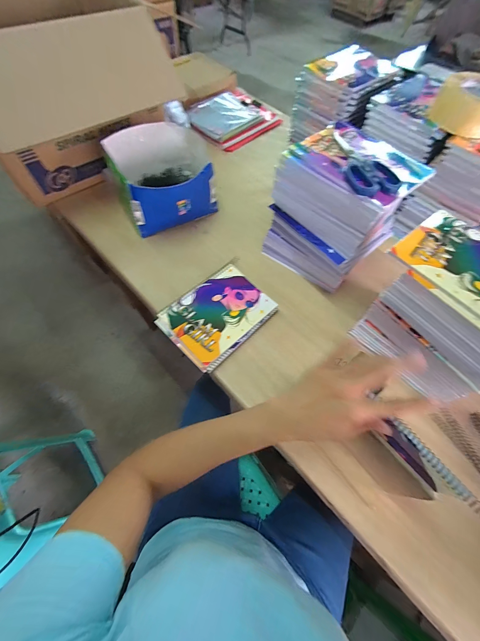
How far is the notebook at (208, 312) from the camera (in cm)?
51.0
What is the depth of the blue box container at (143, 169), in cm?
61.3
